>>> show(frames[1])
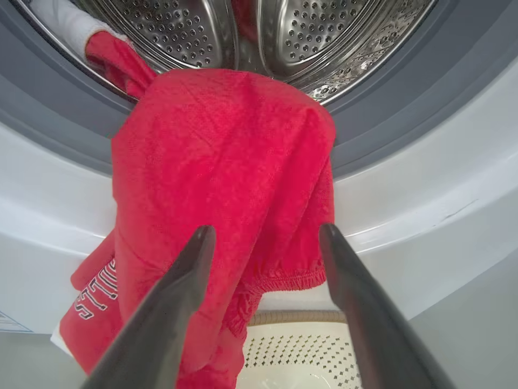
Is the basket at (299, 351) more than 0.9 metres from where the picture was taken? No.
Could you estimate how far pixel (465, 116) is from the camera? 0.153 metres.
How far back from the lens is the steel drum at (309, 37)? 0.431 metres.
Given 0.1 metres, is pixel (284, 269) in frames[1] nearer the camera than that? No.
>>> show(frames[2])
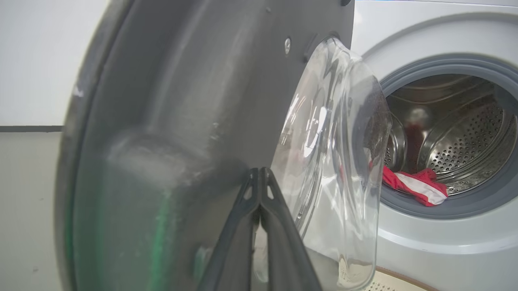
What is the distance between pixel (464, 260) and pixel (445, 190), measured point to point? 0.147 metres.
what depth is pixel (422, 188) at 0.465 metres.
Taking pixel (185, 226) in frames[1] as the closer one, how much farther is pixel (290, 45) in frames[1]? 0.282 metres.
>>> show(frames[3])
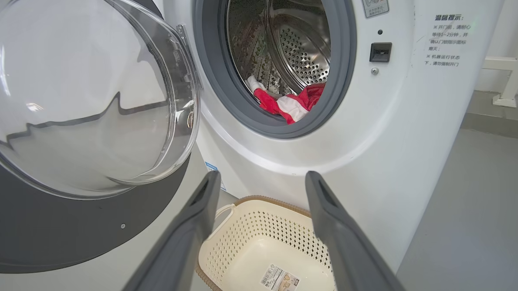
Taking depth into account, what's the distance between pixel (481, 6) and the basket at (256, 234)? 0.582 metres.
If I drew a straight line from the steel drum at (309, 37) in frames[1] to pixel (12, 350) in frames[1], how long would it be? 0.645 metres.
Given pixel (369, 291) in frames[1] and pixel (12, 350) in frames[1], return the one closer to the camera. Pixel (369, 291) in frames[1].
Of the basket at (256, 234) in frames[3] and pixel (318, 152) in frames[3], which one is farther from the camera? The basket at (256, 234) in frames[3].
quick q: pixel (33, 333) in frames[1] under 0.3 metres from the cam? No.
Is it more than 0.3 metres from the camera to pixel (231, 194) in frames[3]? Yes.
